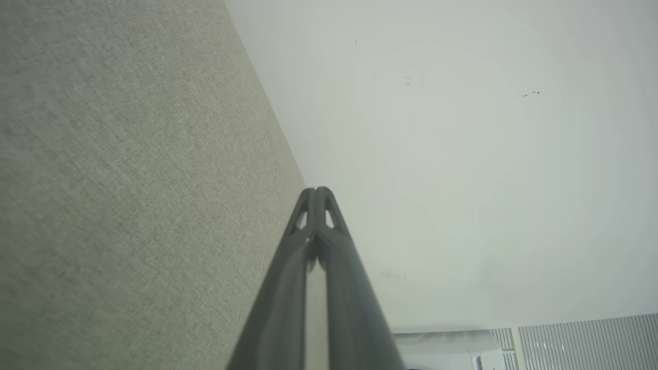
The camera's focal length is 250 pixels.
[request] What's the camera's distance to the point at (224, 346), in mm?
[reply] 202 mm
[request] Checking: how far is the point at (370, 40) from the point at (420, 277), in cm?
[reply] 84.9 cm
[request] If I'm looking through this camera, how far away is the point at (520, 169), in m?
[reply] 0.673 m
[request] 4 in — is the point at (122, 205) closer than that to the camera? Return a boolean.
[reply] False
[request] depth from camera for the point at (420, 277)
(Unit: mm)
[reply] 964 mm
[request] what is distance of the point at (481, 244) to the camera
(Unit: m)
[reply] 0.847 m
